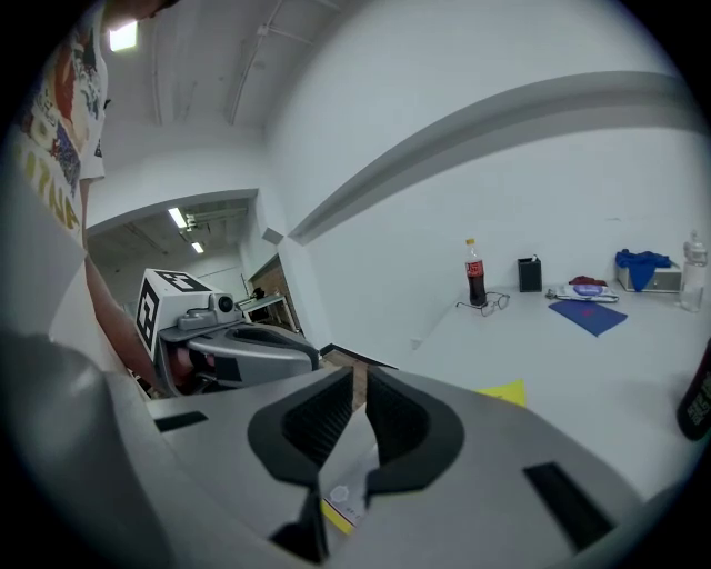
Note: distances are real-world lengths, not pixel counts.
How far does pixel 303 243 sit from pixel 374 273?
1.077 m

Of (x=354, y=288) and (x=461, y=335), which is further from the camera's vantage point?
(x=354, y=288)

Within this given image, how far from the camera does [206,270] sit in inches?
184.76

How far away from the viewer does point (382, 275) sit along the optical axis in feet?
3.742

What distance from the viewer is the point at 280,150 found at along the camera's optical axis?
1390 millimetres

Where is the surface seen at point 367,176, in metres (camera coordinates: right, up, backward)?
(0.054, 0.650, -0.891)

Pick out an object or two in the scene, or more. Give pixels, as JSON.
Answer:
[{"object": "white-and-yellow leaf", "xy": [344, 489]}]

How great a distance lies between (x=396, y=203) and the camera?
0.902 meters

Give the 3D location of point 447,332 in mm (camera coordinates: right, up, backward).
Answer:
(263, -139, -453)

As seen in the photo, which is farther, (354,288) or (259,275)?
(259,275)

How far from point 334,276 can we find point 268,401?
60.21 inches

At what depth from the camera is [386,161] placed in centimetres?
76.7

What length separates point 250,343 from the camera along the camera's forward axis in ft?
0.367

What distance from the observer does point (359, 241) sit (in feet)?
3.975

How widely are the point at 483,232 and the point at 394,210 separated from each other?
0.498 m

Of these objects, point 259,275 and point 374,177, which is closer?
point 374,177

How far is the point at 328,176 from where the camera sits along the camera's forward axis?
1012 mm

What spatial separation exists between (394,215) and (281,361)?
3.249 ft
